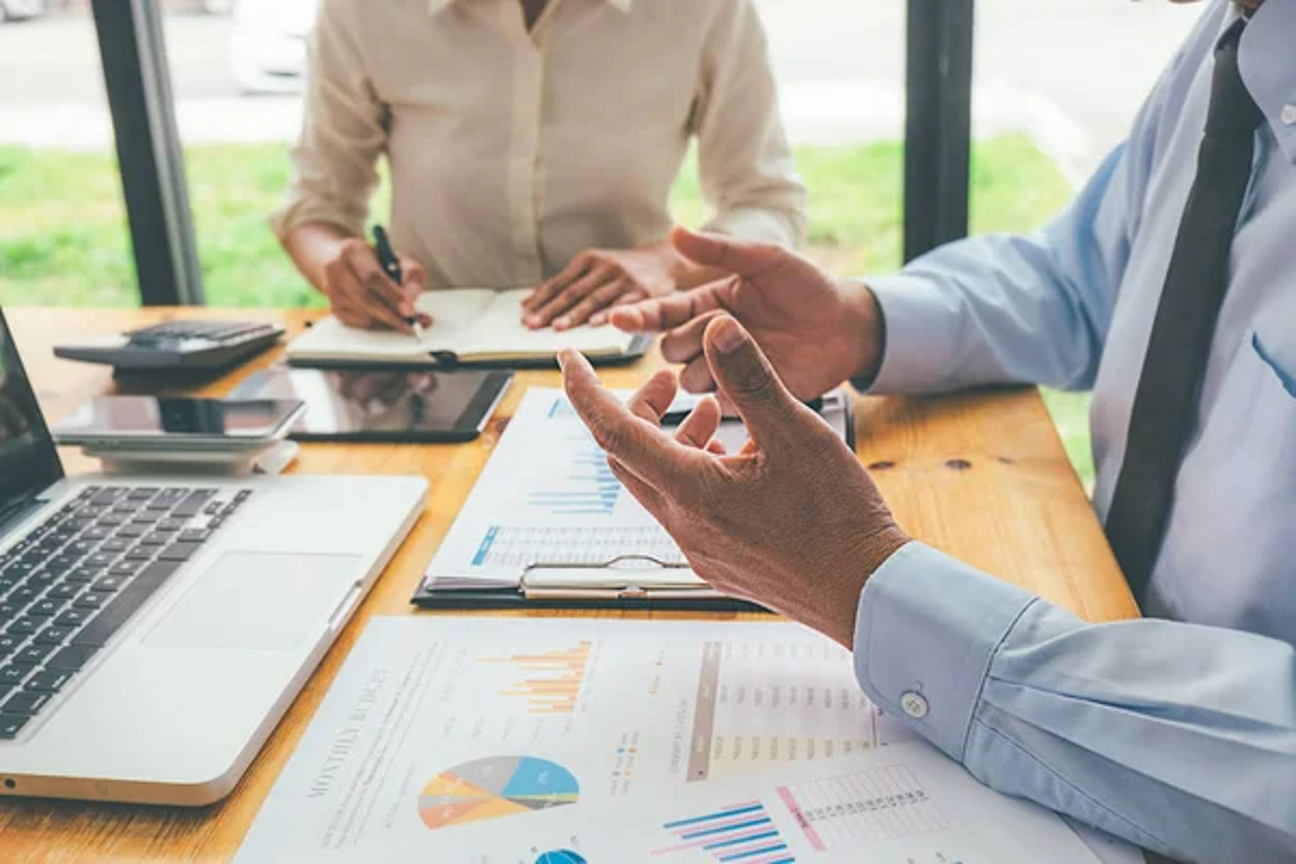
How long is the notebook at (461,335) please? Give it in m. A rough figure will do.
0.27
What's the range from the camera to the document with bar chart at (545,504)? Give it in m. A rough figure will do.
1.09
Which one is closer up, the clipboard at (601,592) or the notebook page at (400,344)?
clipboard
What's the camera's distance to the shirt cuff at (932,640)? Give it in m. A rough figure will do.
0.90
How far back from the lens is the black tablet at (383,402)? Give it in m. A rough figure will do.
1.27
